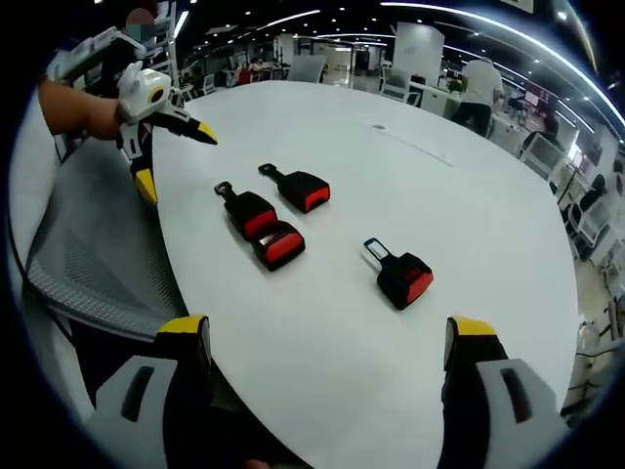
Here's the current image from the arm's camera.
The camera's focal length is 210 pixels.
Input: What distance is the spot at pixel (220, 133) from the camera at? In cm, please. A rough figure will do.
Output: Approximately 54 centimetres
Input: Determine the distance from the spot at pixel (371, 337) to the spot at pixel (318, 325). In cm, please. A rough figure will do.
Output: Approximately 5 centimetres
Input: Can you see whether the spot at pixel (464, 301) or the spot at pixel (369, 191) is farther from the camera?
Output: The spot at pixel (369, 191)
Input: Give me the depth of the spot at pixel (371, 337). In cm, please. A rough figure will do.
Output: Approximately 18 centimetres
